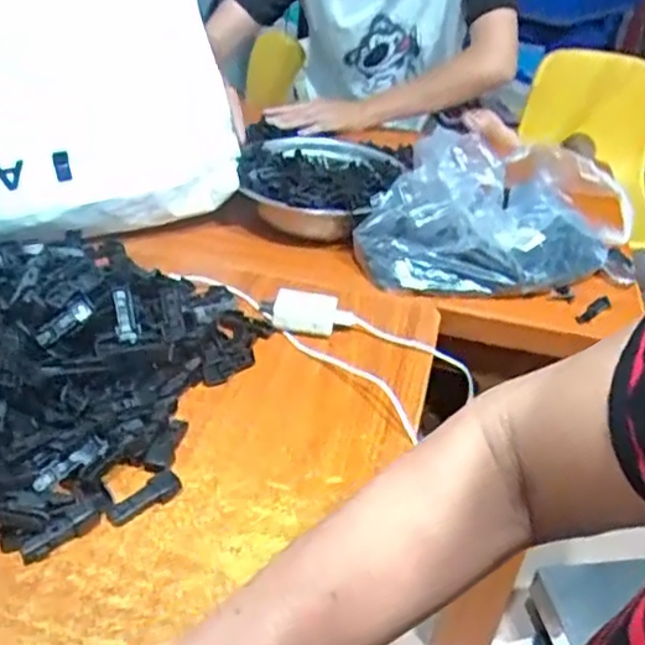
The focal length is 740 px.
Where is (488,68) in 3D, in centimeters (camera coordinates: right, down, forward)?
(25.0, -38.2, 110.9)

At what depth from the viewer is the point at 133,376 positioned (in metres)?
0.562

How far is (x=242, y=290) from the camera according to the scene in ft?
2.384

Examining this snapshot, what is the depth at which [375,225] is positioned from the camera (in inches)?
30.44

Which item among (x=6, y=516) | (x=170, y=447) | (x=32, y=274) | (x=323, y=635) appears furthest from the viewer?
(x=32, y=274)

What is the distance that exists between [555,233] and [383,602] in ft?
1.866

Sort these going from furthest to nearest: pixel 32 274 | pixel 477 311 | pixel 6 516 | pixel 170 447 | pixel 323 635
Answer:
1. pixel 477 311
2. pixel 32 274
3. pixel 170 447
4. pixel 6 516
5. pixel 323 635

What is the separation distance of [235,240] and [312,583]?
525mm

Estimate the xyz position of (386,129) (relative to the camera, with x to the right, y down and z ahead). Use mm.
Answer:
(100, -301, 1150)

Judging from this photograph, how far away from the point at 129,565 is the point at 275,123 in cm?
81.1

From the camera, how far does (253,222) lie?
0.833 metres

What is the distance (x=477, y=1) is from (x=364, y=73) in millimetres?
225

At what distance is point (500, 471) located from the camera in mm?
363

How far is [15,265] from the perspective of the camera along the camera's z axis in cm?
58.9

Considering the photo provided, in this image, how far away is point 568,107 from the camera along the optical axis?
6.464 ft

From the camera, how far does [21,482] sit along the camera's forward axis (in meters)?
0.476

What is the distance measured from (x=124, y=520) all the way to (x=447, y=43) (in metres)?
1.051

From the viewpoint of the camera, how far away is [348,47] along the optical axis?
1.305 m

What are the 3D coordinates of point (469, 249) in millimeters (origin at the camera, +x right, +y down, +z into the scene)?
(148, -74, 743)

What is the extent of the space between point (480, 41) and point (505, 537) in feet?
3.052

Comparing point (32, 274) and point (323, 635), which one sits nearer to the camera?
point (323, 635)

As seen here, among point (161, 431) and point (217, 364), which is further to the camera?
point (217, 364)

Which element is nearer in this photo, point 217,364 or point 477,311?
point 217,364
